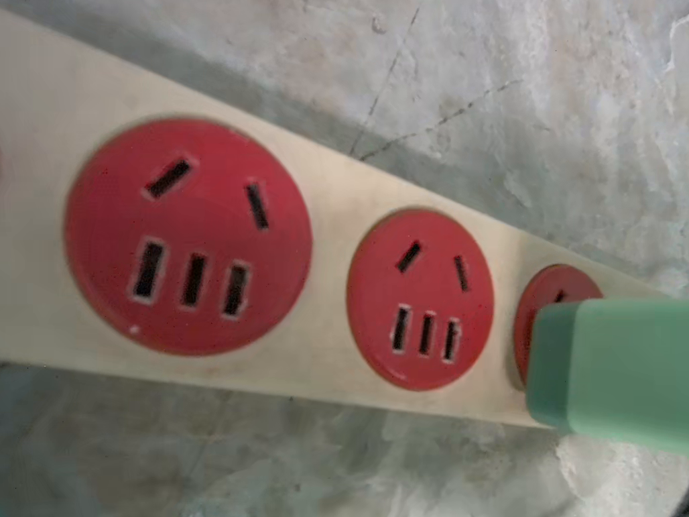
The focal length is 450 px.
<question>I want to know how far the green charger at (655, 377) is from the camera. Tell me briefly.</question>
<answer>From the lens, the green charger at (655, 377) is about 7.4 cm away.</answer>
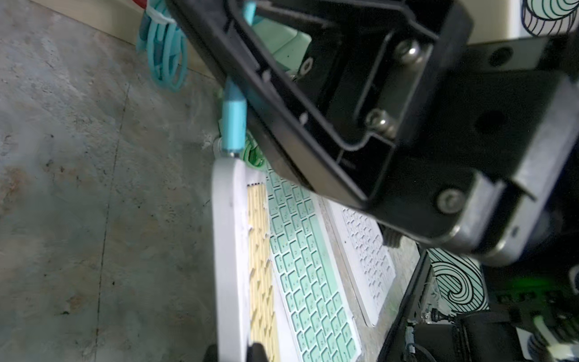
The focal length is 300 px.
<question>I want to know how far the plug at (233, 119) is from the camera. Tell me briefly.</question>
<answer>From the lens, the plug at (233, 119) is about 8.7 cm away.</answer>
